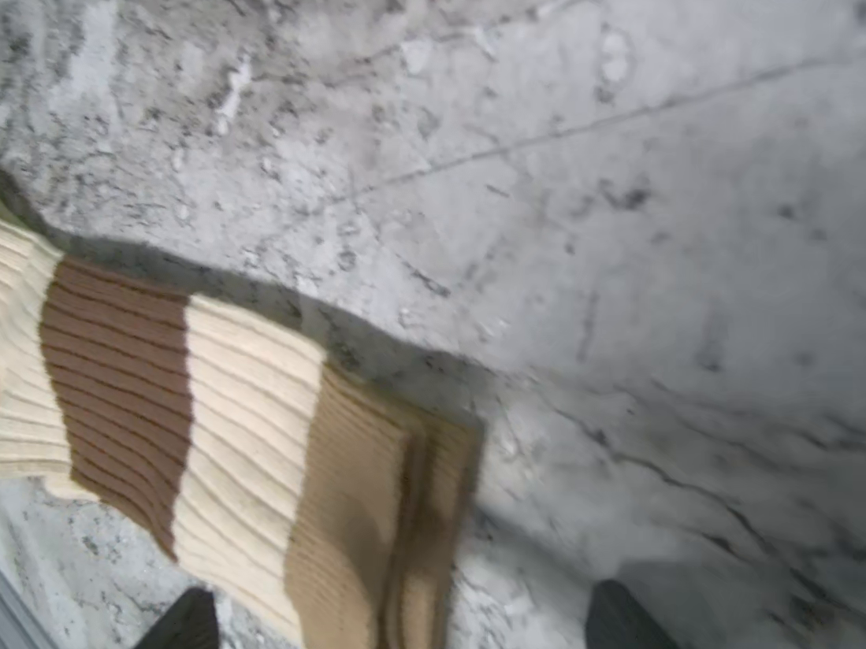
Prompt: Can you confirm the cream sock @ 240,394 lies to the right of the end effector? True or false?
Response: false

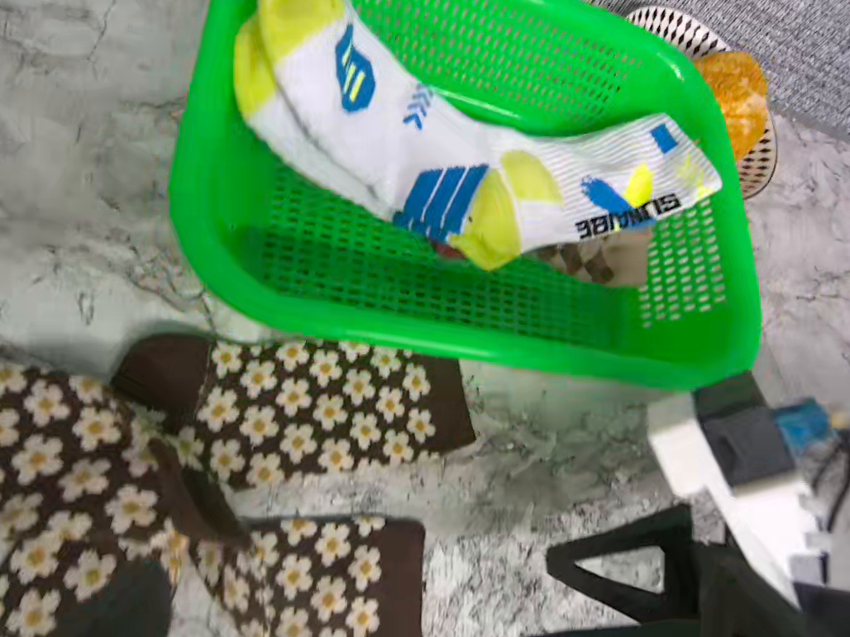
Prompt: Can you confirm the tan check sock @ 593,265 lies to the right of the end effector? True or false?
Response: true

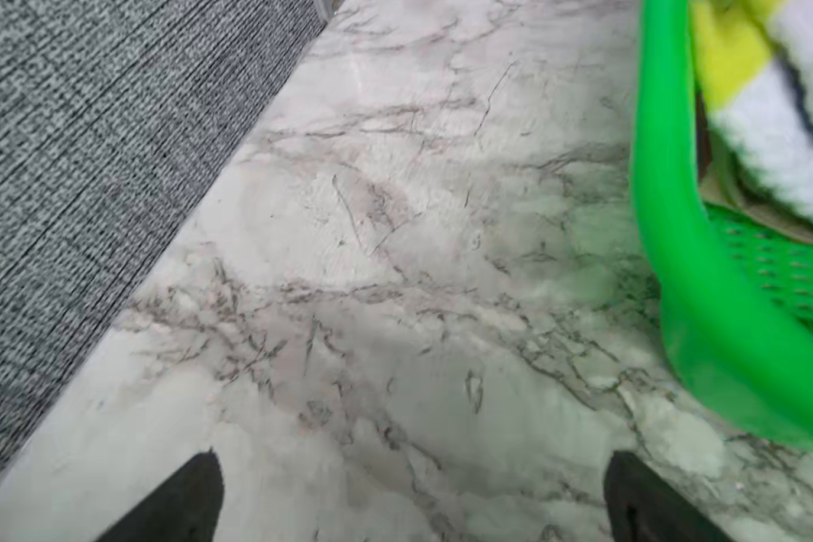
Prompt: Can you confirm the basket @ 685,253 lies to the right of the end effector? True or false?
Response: true

